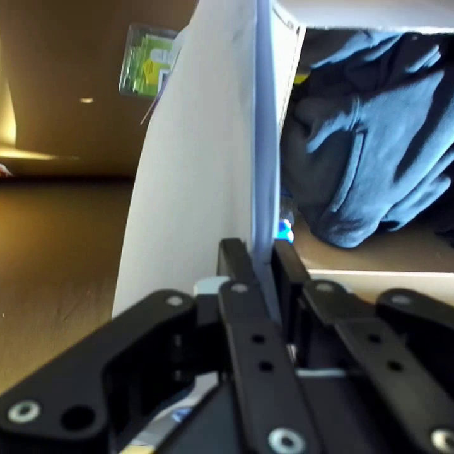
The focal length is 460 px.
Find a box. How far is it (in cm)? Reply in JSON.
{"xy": [432, 267], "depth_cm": 66.4}
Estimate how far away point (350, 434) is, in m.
0.08
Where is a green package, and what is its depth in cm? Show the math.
Location: (151, 64)
Opposite edges: (142, 96), (154, 27)
Size in pixels = sqrt((154 - 142)^2 + (96 - 27)^2) = 70 px
Physical size: about 9.4 cm
Depth = focal length * physical size / size in pixels = 460 * 9.4 / 70 = 61.8 cm
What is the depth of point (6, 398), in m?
0.09
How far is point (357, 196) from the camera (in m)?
0.60
